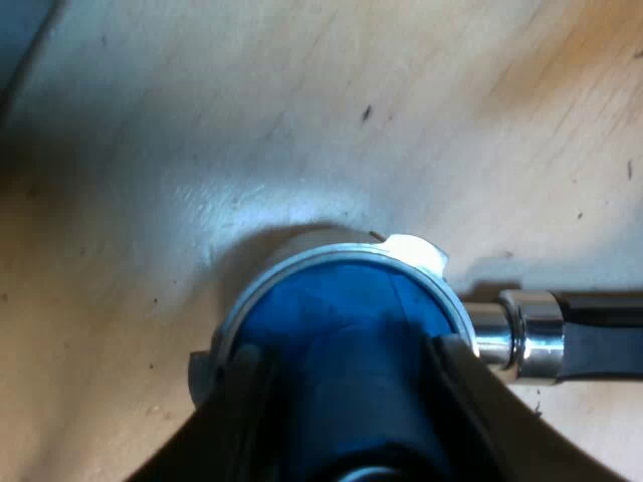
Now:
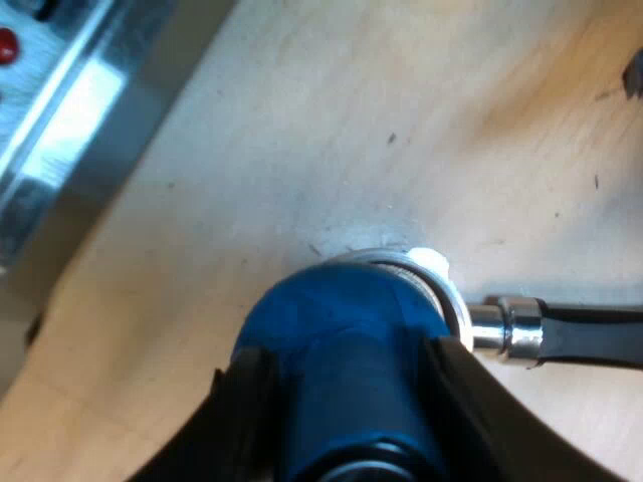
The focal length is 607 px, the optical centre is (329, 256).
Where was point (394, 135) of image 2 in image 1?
[371, 107]
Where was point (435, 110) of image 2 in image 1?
[428, 71]
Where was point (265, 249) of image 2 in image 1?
[189, 278]
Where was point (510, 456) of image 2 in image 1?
on the gripper
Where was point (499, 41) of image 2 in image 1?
out of view
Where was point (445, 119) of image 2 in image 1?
[441, 85]
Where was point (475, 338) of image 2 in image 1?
hidden
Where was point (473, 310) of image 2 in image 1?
moved
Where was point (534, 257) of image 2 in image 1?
[551, 272]
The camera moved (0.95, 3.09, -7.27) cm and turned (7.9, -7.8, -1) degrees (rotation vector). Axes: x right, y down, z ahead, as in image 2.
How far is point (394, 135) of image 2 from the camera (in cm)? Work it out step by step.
Match in image 1: (371, 107)
Lens distortion: small
Without the rotation = (371, 107) rotated by (-7.9, 7.8, 1) degrees = (455, 193)
Parallax in x = 455 - 394 = 61 px
Pixels from centre = 455 - 329 = 126 px
Depth = (focal length * move right - pixels from centre * move ahead) / parallax = (607 * 0.95 - 126 * (-7.27)) / 61 = (576.65 - (-916.02)) / 61 = 1492.67 / 61 = 24.5 cm
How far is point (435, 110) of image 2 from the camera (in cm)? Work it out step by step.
Match in image 1: (428, 71)
Lens distortion: small
Without the rotation = (428, 71) rotated by (-7.9, 7.8, 1) degrees = (513, 157)
Parallax in x = 513 - 435 = 78 px
Pixels from centre = 513 - 329 = 184 px
Depth = (focal length * move right - pixels from centre * move ahead) / parallax = (607 * 0.95 - 184 * (-7.27)) / 78 = (576.65 - (-1337.68)) / 78 = 1914.33 / 78 = 24.5 cm
